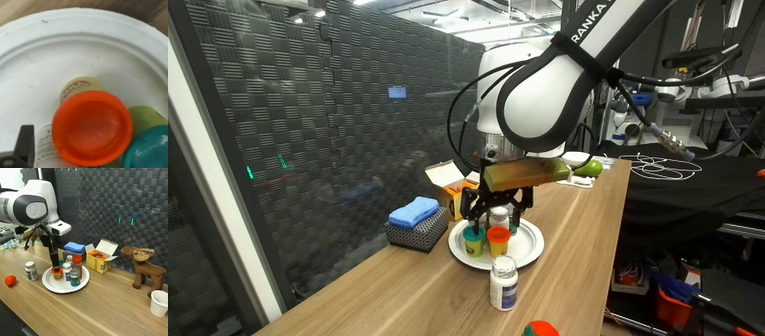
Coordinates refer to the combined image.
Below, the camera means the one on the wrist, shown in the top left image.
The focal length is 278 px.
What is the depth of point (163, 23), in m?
0.20
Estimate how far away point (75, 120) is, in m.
0.17
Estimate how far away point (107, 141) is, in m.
0.17
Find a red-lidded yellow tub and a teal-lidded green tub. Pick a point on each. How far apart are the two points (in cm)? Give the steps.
Red-lidded yellow tub: pixel (92, 129), depth: about 17.3 cm
Teal-lidded green tub: pixel (158, 159), depth: about 18.2 cm
Difference across the image: about 4.9 cm
Depth difference = 18.2 - 17.3 = 0.9 cm
Straight-line distance = sqrt(difference across the image^2 + depth difference^2) = sqrt(4.9^2 + 0.9^2) = 5.0 cm
